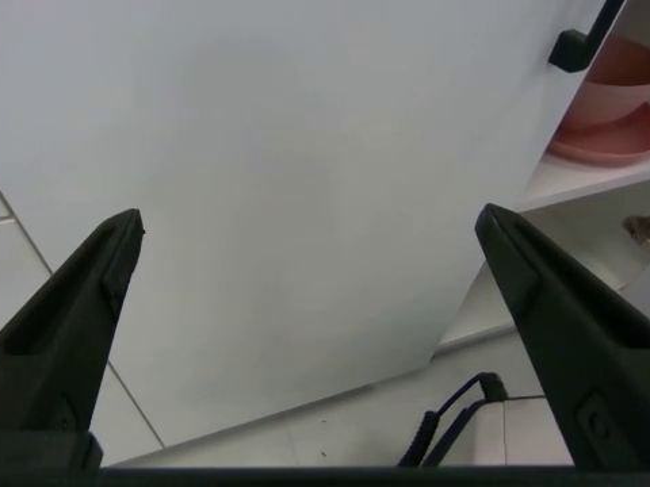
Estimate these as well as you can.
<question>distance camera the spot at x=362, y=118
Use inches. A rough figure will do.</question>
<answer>Approximately 10 in.</answer>
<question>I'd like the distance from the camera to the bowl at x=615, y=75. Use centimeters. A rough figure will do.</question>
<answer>The bowl at x=615, y=75 sits about 55 cm away.</answer>
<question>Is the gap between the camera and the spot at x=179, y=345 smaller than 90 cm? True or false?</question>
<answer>True</answer>
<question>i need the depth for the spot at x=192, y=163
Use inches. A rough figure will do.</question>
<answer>About 9 in.</answer>
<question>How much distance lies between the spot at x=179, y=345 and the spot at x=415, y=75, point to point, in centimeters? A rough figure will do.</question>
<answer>It's about 27 cm.</answer>
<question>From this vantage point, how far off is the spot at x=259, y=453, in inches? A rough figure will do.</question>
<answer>Approximately 25 in.</answer>
